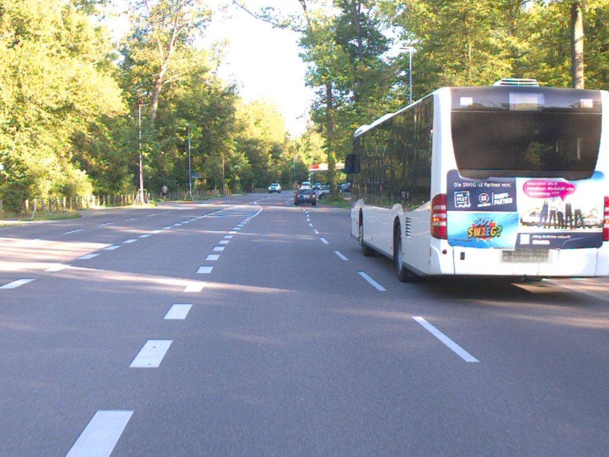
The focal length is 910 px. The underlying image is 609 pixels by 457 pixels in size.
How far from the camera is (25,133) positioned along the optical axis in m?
47.8

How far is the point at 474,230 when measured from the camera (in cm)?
1169

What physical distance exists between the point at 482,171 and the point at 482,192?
25 cm

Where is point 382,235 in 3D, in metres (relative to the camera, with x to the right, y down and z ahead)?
(1.55, 0.14, 18.01)

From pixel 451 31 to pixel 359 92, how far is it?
23.6 metres

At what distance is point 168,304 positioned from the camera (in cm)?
1193

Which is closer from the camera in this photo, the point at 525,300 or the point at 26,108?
the point at 525,300

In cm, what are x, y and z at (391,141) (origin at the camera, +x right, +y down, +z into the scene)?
(161, -153, 1676)

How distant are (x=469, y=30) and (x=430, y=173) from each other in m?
41.3

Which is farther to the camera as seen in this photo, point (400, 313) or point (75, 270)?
point (75, 270)

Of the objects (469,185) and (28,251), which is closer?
(469,185)

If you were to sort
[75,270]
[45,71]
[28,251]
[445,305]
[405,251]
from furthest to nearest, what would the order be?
1. [45,71]
2. [28,251]
3. [75,270]
4. [405,251]
5. [445,305]

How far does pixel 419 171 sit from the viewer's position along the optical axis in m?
14.0

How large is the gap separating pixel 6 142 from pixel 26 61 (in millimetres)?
4138

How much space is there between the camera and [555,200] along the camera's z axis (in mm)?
11712

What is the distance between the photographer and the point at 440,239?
12.1 m

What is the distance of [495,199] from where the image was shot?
1169 cm

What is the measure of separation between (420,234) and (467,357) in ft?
17.3

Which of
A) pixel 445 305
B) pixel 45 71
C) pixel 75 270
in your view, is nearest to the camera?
pixel 445 305

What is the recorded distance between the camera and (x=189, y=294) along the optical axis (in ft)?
43.3

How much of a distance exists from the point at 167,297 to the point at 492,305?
14.6 feet

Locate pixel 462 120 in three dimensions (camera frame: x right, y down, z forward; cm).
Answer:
(202, -131, 1162)

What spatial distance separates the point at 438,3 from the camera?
55.3 meters
